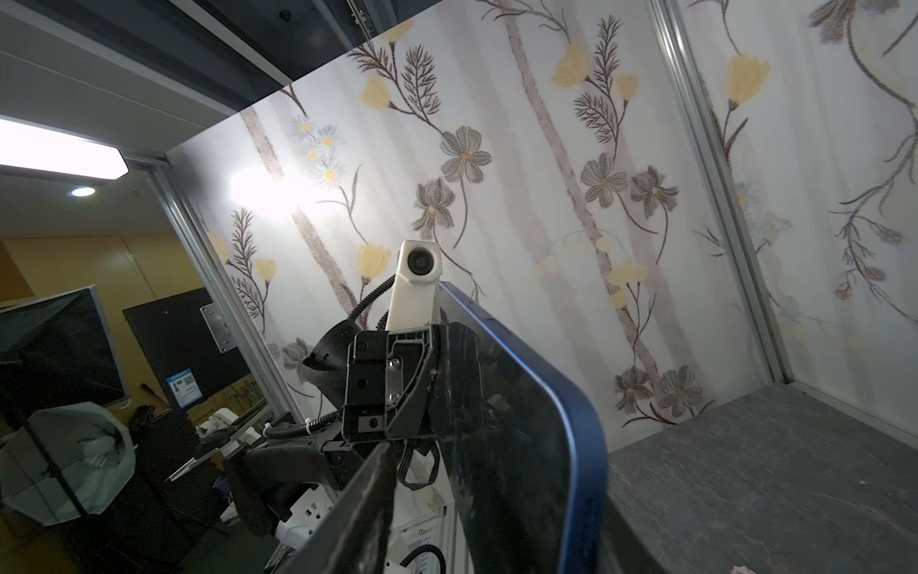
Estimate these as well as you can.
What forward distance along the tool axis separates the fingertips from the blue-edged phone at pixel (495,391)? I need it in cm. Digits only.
0.8
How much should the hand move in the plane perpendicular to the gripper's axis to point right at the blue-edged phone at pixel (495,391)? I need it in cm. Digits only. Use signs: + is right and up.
(+0.8, +1.8)
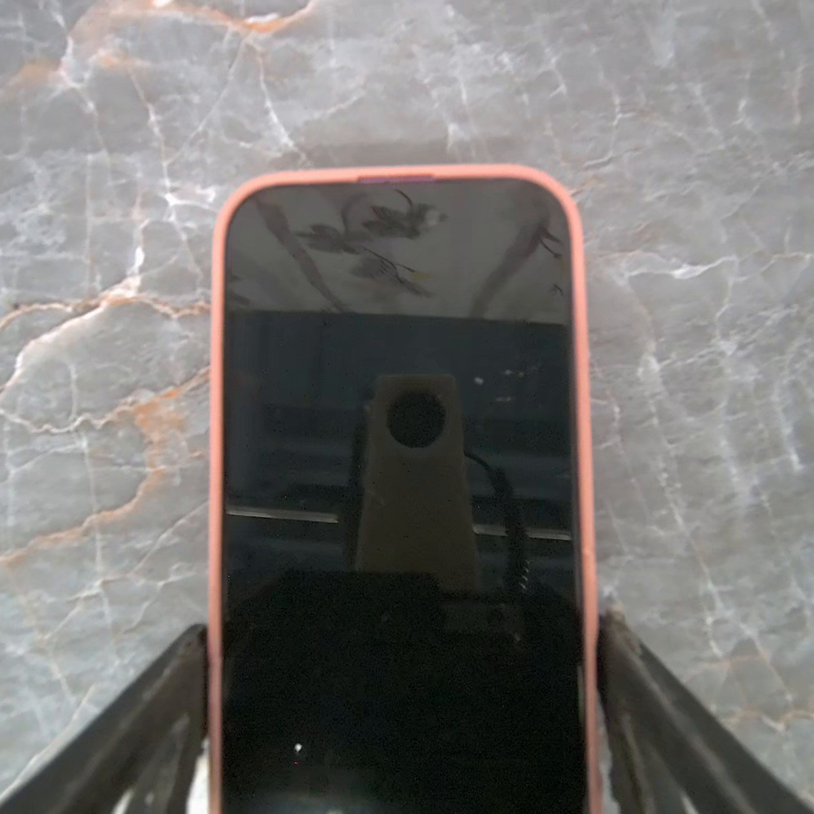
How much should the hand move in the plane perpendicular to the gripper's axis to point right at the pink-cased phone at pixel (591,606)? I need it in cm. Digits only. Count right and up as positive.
(+3.7, +1.3)
